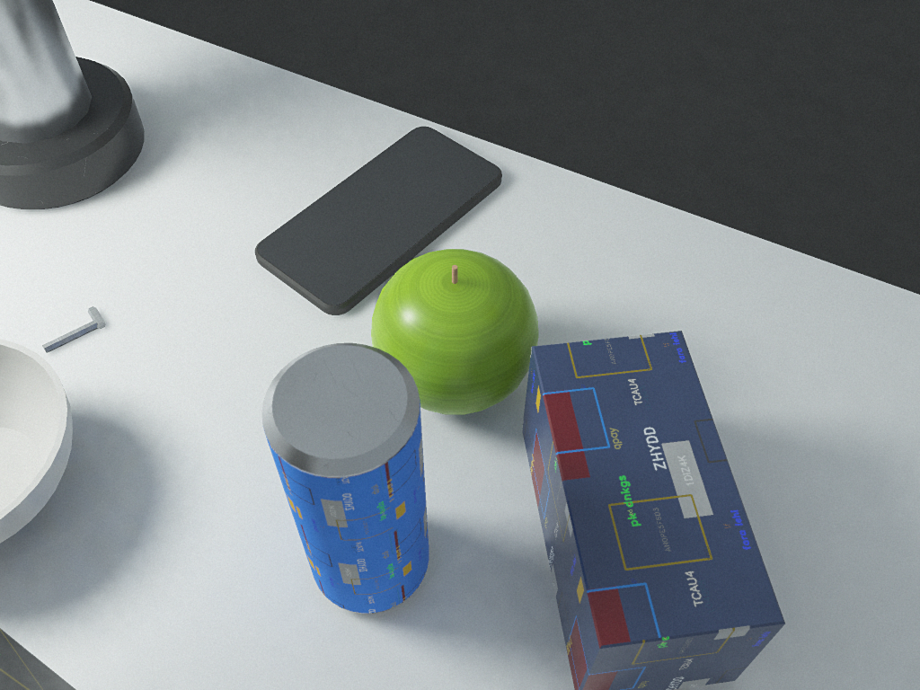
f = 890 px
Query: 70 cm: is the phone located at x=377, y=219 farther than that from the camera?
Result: Nope
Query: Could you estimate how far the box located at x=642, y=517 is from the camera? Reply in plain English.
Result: From the viewpoint of this photo, the box located at x=642, y=517 is 33.7 cm away.
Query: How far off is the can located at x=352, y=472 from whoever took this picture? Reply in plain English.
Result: The distance from the camera to the can located at x=352, y=472 is 28.3 cm.
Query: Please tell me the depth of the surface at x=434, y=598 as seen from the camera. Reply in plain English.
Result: The scene depth at the surface at x=434, y=598 is 39.2 cm.
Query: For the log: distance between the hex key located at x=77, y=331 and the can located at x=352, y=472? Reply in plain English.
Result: Taking depth into account, the hex key located at x=77, y=331 and the can located at x=352, y=472 are 26.0 cm apart.
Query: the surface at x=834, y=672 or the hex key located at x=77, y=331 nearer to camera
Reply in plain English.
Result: Looking at the surface at x=834, y=672 and the hex key located at x=77, y=331, what sits nearer the lens is the surface at x=834, y=672.
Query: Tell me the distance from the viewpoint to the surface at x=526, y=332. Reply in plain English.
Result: The surface at x=526, y=332 sits 41.0 cm from the camera.
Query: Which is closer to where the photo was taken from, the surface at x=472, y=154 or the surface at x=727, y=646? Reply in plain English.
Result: Out of the surface at x=472, y=154 and the surface at x=727, y=646, closest to the camera is the surface at x=727, y=646.
